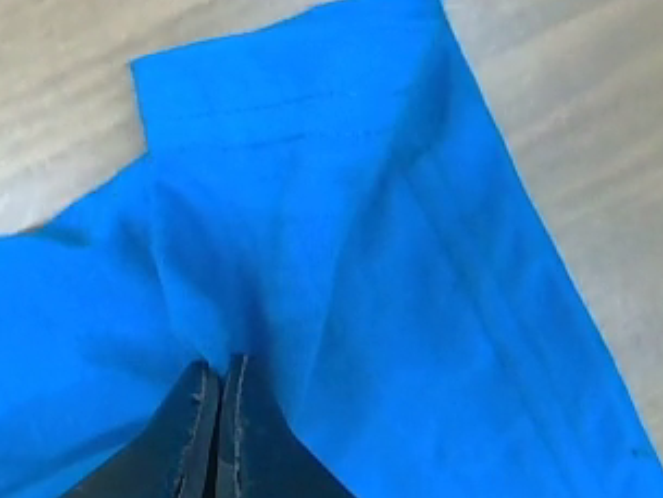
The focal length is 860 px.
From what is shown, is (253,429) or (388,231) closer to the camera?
(253,429)

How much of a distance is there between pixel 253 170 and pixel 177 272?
28 millimetres

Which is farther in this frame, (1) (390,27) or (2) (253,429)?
(1) (390,27)

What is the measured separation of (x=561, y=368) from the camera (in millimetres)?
197

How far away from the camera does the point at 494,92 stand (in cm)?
19.2

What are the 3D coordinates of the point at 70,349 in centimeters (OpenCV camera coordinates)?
(-5.7, 2.2, 18.3)

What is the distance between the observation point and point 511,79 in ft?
0.632

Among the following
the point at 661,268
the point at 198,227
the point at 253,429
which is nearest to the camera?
the point at 253,429

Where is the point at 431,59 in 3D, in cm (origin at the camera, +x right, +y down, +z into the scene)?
(2.1, -4.0, 18.7)

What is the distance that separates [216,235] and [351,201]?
0.097 feet

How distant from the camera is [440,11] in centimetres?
18.8

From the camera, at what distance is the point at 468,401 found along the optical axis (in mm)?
195

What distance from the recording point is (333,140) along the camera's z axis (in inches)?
7.28

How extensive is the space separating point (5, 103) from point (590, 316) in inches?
5.43

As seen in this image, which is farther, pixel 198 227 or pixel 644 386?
pixel 644 386

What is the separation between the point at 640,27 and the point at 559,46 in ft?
0.059

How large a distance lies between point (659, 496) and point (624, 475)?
1.0 centimetres

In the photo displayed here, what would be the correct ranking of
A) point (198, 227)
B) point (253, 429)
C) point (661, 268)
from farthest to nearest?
point (661, 268) → point (198, 227) → point (253, 429)

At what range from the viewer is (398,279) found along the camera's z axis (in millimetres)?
191

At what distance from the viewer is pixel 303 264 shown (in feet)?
0.594

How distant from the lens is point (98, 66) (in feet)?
0.602

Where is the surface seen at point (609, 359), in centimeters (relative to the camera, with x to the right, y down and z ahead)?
(6.2, 2.5, 19.9)
